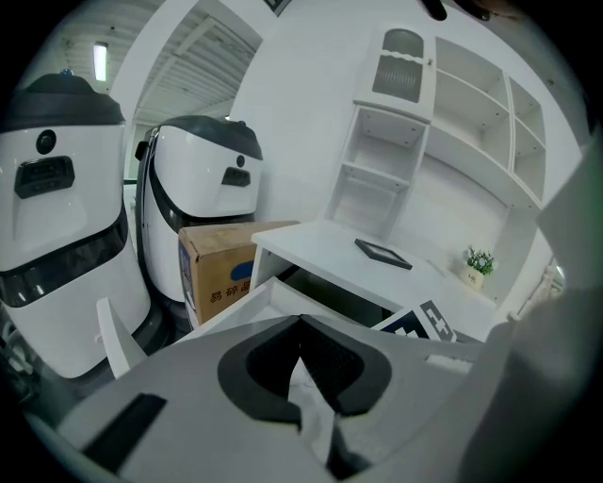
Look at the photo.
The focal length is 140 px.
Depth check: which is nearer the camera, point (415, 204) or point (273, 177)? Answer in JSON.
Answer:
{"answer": "point (415, 204)"}
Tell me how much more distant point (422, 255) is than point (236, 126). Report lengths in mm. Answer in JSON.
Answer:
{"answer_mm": 145}
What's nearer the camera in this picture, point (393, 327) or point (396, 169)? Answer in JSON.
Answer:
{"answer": "point (393, 327)"}
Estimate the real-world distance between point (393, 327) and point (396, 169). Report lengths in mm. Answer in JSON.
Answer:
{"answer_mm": 762}
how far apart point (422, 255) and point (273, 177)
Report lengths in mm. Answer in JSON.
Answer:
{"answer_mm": 1010}
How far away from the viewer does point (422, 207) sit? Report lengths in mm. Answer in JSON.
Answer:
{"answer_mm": 577}
